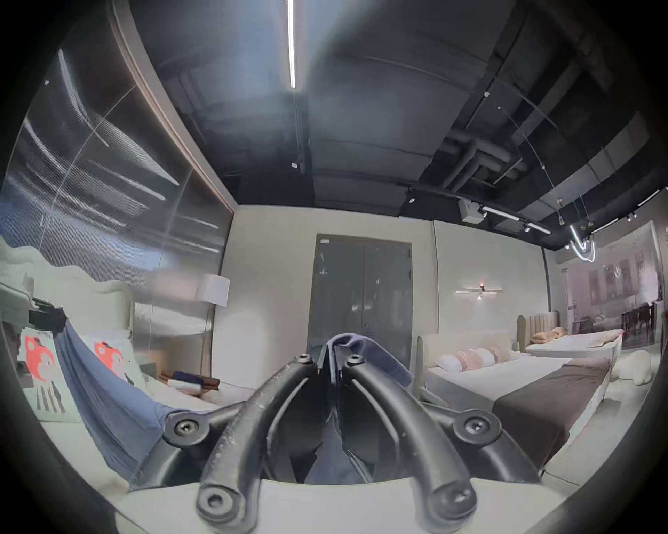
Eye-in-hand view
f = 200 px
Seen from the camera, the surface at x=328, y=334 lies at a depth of 250.4 centimeters.
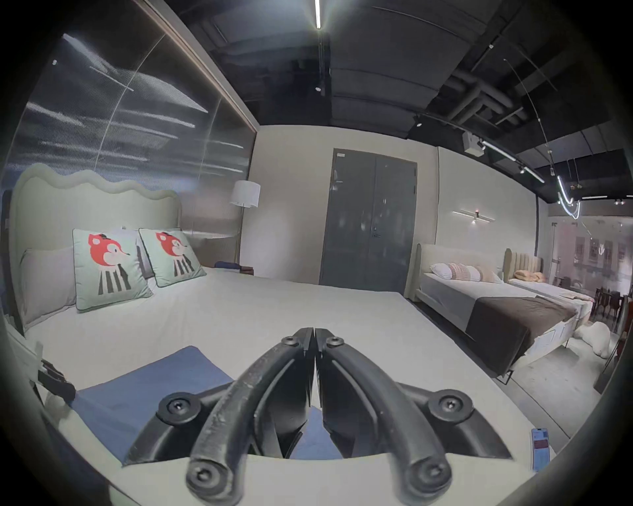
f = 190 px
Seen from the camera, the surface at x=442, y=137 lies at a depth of 255.3 centimeters.
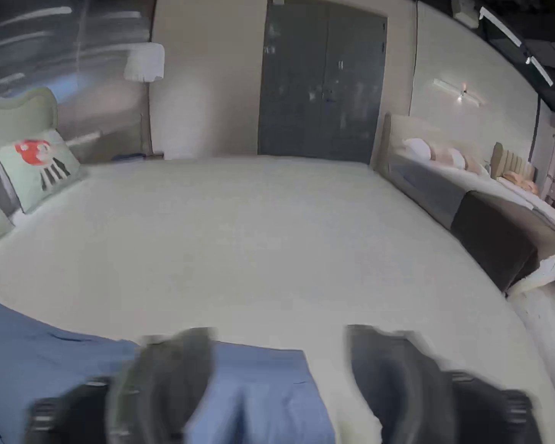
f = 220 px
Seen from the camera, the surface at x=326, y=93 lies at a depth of 221.8 centimeters.
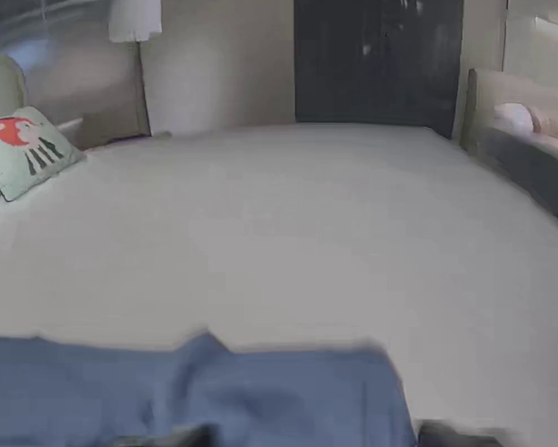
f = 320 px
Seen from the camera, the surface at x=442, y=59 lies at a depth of 236.9 centimeters.
